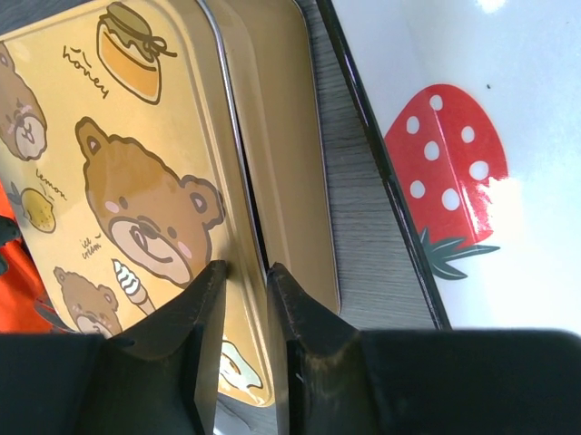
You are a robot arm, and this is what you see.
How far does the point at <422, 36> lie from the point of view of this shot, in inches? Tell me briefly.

The range from the camera to the point at <422, 36> is 5.6 inches.

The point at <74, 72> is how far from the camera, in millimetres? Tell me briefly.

The camera is separated from the point at <74, 72> by 140 millimetres.

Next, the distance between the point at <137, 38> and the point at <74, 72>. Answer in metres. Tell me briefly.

The Euclidean distance from the point at <137, 38> to the point at <74, 72> measures 0.040 metres.

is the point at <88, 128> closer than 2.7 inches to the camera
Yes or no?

no

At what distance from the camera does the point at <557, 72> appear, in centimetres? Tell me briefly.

The point at <557, 72> lies at roughly 13.2 centimetres from the camera.

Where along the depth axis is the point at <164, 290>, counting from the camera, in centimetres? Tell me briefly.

In this image, the depth of the point at <164, 290> is roughly 17.9 centimetres.

